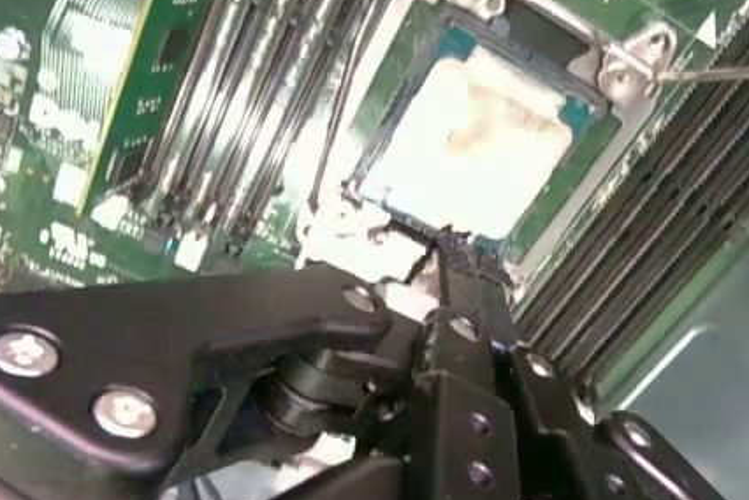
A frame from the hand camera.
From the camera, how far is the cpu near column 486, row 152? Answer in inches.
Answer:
7.5
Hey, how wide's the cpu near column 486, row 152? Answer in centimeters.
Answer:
4.3
